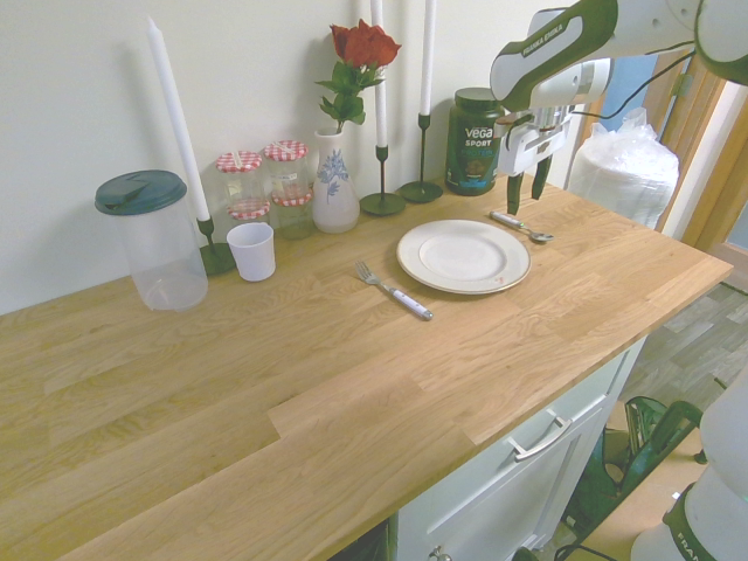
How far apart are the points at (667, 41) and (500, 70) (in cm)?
23.2
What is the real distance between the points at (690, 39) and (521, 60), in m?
0.209
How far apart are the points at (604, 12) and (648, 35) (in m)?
0.052
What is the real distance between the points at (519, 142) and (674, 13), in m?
0.334
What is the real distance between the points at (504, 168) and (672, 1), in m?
0.378
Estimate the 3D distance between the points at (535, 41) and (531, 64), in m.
0.028
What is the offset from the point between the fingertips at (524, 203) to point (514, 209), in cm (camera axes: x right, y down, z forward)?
-3.0, 1.7, -3.4
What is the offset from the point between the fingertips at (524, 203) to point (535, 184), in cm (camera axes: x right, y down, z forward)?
2.6, -4.2, 0.7
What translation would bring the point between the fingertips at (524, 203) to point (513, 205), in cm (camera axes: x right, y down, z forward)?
-3.3, 0.9, -3.9
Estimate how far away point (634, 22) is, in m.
0.484
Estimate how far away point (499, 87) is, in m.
0.680
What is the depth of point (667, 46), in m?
0.491
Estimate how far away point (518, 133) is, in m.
0.782
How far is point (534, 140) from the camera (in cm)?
82.1
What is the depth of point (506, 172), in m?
0.811
